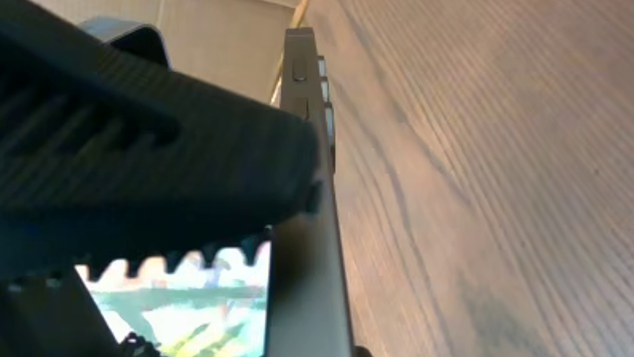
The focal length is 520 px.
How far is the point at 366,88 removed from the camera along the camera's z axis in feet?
1.668

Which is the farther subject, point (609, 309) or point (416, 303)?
point (416, 303)

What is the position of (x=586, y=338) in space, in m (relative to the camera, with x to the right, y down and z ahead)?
(0.134, 0.080, 0.258)

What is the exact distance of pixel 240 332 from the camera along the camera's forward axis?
120.8cm

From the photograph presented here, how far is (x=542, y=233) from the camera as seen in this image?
293 millimetres

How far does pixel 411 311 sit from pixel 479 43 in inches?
7.92

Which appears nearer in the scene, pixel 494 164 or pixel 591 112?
pixel 591 112

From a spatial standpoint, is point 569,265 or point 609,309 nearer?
point 609,309

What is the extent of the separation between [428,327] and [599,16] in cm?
22.5

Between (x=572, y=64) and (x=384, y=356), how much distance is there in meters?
0.261

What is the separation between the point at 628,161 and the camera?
0.252 metres

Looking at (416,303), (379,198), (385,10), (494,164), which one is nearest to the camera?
(494,164)

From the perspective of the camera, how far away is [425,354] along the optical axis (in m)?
0.373

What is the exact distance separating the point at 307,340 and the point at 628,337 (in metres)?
0.230

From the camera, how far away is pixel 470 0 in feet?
1.245

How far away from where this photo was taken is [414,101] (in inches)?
16.86

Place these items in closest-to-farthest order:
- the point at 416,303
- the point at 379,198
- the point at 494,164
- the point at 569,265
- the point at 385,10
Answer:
the point at 569,265
the point at 494,164
the point at 416,303
the point at 379,198
the point at 385,10

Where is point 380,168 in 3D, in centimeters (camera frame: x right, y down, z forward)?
(5.6, -0.9, 46.4)

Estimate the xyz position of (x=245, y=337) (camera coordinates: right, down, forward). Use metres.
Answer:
(-0.174, 0.384, 1.228)

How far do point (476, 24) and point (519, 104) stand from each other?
0.078 m

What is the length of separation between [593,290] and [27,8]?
0.273m

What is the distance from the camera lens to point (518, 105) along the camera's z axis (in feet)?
1.060

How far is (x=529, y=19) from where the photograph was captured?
12.72 inches
